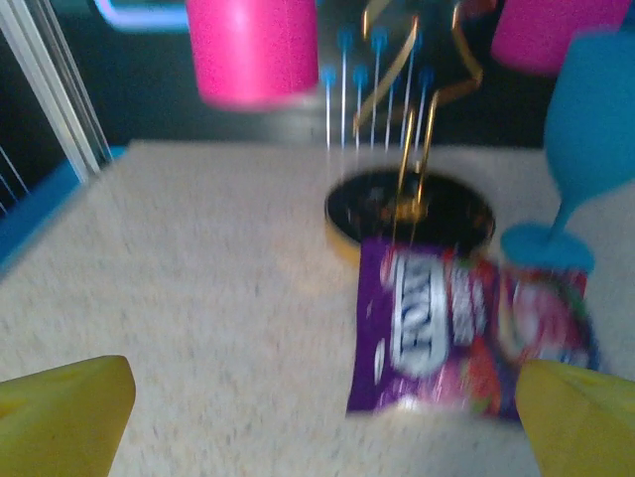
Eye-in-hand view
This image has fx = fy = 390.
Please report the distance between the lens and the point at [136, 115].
The z-distance from the camera to the point at [136, 115] is 19.4 inches.
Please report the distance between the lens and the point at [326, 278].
The z-distance from the camera to the point at [326, 278] is 12.6 inches.
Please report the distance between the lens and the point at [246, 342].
The z-distance from the camera to the point at [246, 342] is 10.8 inches.
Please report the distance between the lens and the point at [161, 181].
The z-distance from the camera to the point at [161, 181] is 17.3 inches.
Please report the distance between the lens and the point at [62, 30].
The z-distance from the camera to the point at [62, 30] is 17.2 inches.
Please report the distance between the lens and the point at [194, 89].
The z-distance from the camera to the point at [194, 89] is 18.3 inches.
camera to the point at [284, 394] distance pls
Relative to the camera, the point at [284, 394] sits at a depth of 9.7 inches.
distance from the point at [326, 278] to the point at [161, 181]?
In the real scene, the point at [326, 278] and the point at [161, 181] are separated by 9.6 inches, point to point.
